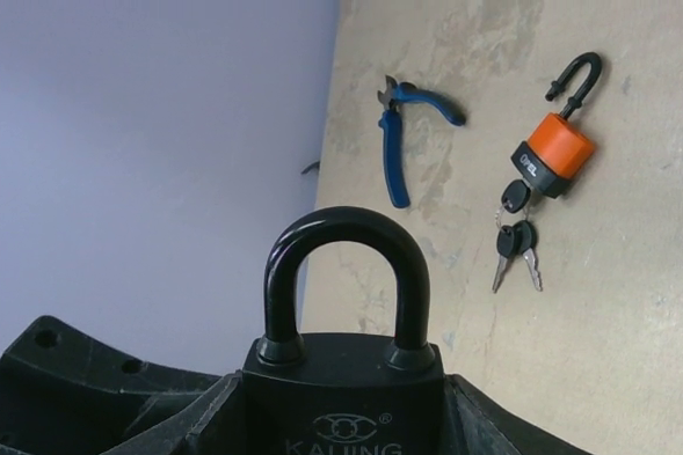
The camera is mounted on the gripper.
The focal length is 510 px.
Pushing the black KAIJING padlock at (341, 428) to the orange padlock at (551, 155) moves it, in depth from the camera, farther
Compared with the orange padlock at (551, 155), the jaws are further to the left in the image.
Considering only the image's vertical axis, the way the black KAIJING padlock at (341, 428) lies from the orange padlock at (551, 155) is down.
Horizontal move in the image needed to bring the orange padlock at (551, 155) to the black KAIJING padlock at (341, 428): left.
